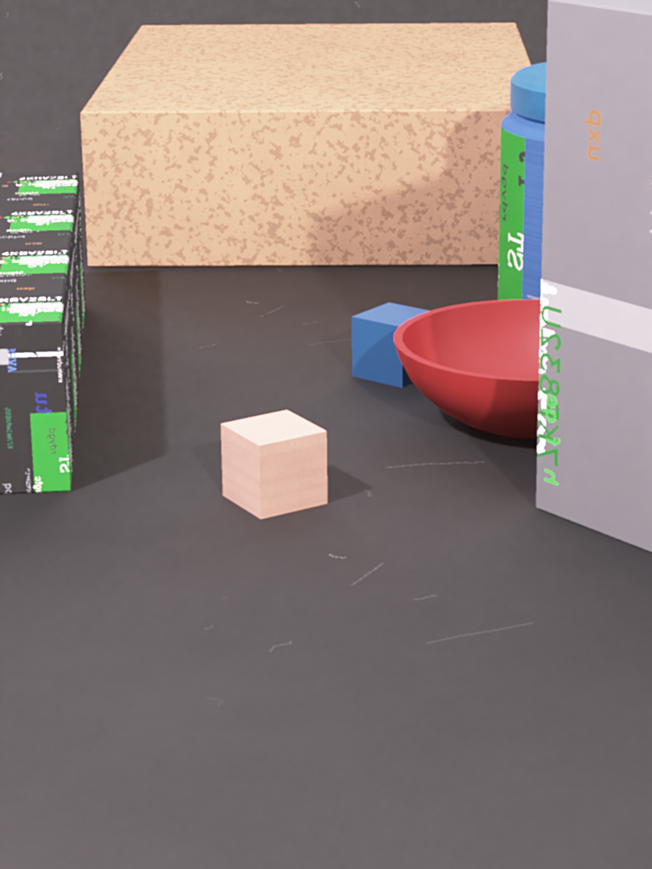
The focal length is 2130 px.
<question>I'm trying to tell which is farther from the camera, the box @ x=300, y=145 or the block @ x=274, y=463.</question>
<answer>the box</answer>
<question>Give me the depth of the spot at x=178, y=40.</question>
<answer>113.5 cm</answer>
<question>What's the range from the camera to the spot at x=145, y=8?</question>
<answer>174.3 cm</answer>
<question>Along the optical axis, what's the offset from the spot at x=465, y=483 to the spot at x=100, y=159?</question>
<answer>24.7 cm</answer>
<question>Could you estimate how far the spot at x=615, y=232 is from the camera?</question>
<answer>63.4 cm</answer>
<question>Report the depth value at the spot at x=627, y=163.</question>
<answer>62.4 cm</answer>
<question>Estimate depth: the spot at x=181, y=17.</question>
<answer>169.3 cm</answer>
